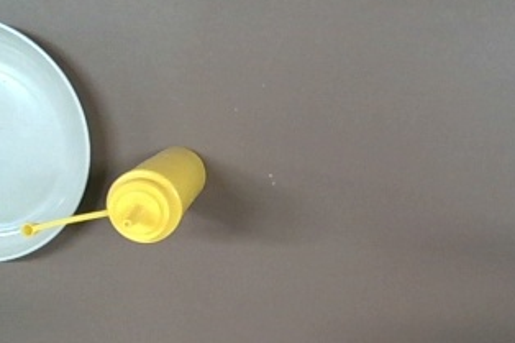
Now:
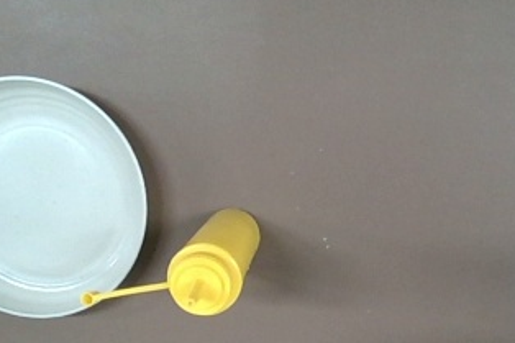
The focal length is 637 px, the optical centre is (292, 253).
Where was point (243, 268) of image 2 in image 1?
[185, 197]
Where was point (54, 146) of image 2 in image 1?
out of view
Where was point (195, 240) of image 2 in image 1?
[135, 168]
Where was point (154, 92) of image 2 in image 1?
[93, 29]
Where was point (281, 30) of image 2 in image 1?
out of view
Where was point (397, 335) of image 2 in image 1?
[345, 270]
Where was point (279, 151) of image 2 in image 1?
[222, 87]
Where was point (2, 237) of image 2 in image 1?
out of view
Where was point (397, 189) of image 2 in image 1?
[340, 123]
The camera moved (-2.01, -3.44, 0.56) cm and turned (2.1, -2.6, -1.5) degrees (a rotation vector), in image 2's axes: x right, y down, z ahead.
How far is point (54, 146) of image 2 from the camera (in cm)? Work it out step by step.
Match in image 1: out of view, so can't triangulate
Estimated depth ≈ 52.2 cm
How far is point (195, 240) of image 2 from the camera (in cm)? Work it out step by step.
Match in image 1: (135, 168)
Lens distortion: small
Corrected for the turn = (135, 168) rotated by (-2.1, 2.6, 1.5) degrees = (168, 189)
Shift in y = 189 - 240 = -51 px
Pixels from centre = 189 - 253 = -64 px
Depth = (focal length · move down - pixels from centre · move ahead) / shift = (637 · (-3.44) - (-64) · 0.56) / (-51) = (-2191.28 - (-35.84)) / (-51) = -2155.44 / (-51) = 42.3 cm
